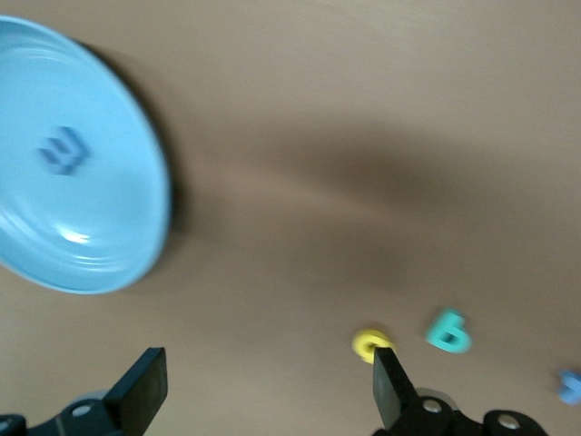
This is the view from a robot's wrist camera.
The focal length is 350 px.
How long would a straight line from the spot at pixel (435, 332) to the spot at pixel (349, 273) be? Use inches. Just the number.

3.1

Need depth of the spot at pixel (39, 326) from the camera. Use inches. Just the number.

14.0

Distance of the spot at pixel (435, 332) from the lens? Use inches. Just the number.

10.2

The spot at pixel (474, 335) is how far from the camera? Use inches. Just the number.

10.2

